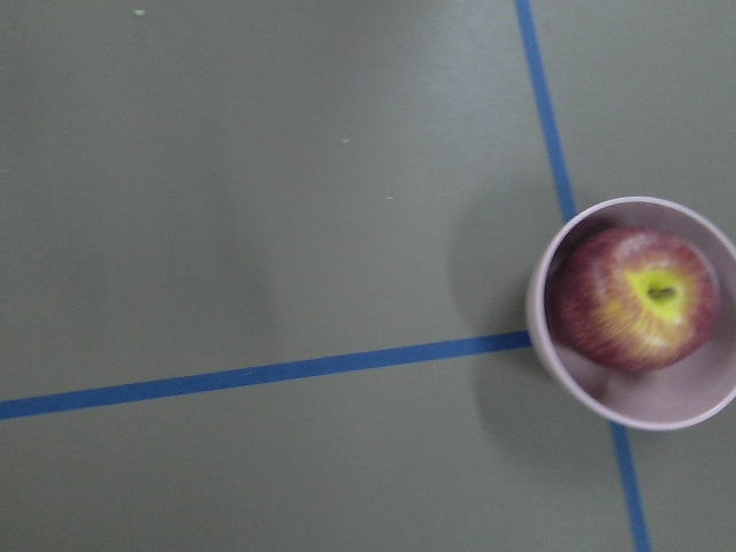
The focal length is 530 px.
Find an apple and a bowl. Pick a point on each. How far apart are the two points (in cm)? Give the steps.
Apple: pixel (635, 299), depth ≈ 27.4 cm
Bowl: pixel (679, 396), depth ≈ 28.8 cm
Gap in the image plane ≈ 6.1 cm
Depth gap = 28.8 − 27.4 = 1.4 cm
Total distance = √(gap in the image plane² + depth gap²) = √(6.1² + 1.4²) = 6.3 cm
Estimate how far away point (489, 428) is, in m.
0.315
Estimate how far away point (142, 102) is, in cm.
32.3
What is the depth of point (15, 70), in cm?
31.9
